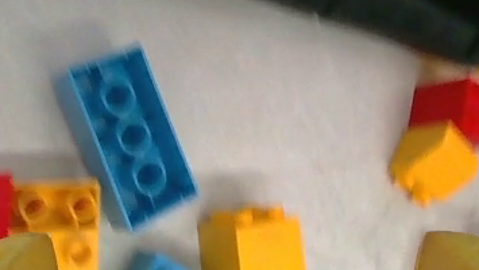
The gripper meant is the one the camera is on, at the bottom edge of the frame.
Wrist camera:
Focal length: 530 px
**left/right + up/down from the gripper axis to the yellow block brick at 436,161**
The alignment correction needed for the yellow block brick at 436,161 in the end effector's frame is 4.3 inches right and 4.0 inches down.

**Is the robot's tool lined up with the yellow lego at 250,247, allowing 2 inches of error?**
No

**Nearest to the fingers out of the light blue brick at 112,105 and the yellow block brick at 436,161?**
Of the light blue brick at 112,105 and the yellow block brick at 436,161, the one the claw is nearest to is the light blue brick.

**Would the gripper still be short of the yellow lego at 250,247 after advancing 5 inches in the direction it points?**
No

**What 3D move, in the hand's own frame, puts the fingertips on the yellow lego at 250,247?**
In the end effector's own frame, reaching the yellow lego at 250,247 takes a move of 0.3 inches right, 3.3 inches down and 3.4 inches forward.

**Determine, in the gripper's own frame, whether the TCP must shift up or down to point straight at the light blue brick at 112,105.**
In gripper coordinates, pointing straight at the light blue brick at 112,105 requires the gripper to move down.

